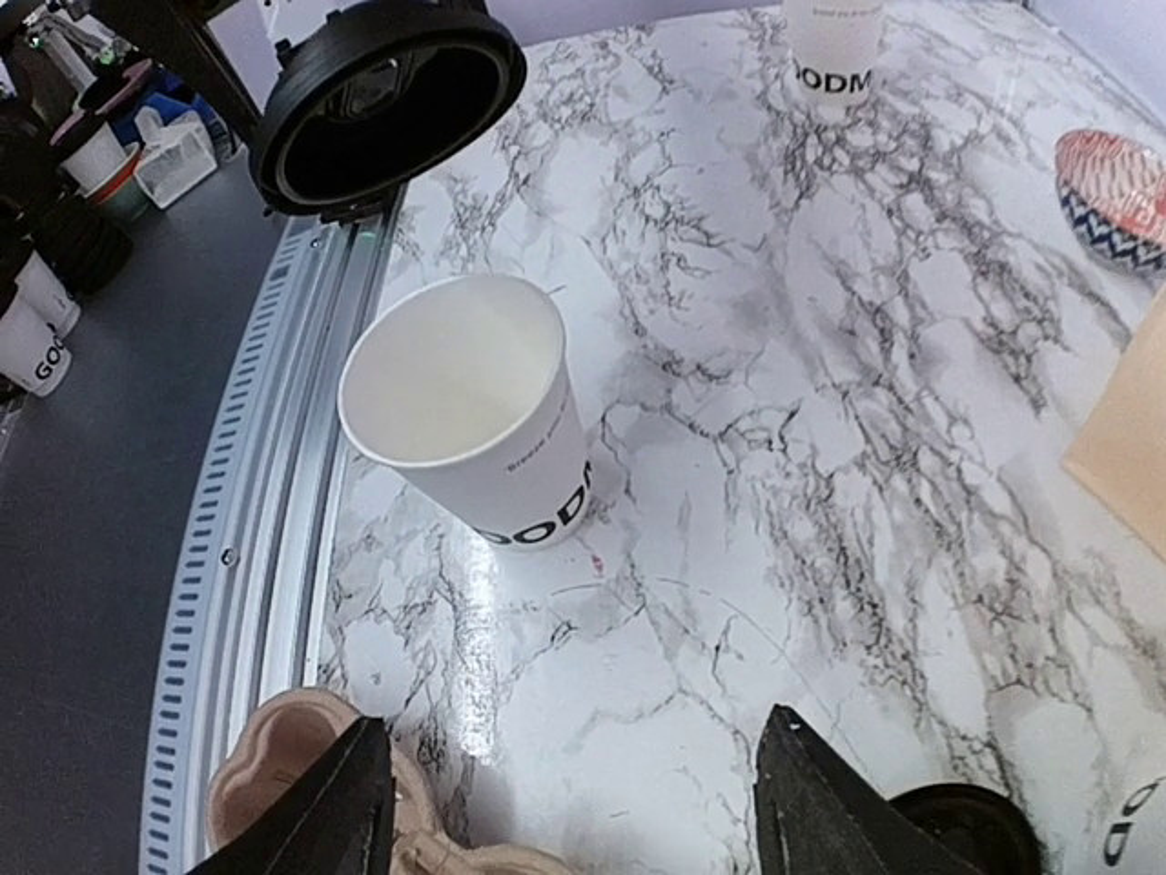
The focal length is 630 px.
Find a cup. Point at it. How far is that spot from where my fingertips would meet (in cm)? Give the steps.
Where the fingertips would meet: at (574, 751), depth ≈ 9.4 cm
Cup: at (456, 383), depth ≈ 26.0 cm
Forward = object depth - fingertip depth = 26.0 - 9.4 = 16.6 cm
Right of the fingertips ≈ -4.8 cm
Down from the fingertips ≈ -7.2 cm
Total distance = sqrt(forward^2 + right^2 + down^2) = sqrt(16.6^2 + (-4.8)^2 + (-7.2)^2) = 18.7 cm
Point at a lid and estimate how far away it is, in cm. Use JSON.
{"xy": [394, 86], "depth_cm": 15.8}
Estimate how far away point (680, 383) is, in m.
0.32
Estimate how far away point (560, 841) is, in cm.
22.1
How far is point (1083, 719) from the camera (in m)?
0.19
